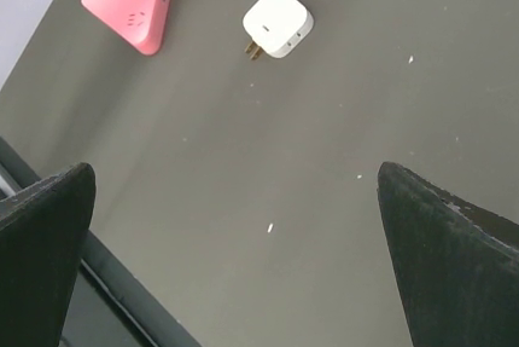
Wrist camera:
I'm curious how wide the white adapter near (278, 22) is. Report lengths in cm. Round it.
About 7cm across.

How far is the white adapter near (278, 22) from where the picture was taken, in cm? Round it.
47cm, roughly.

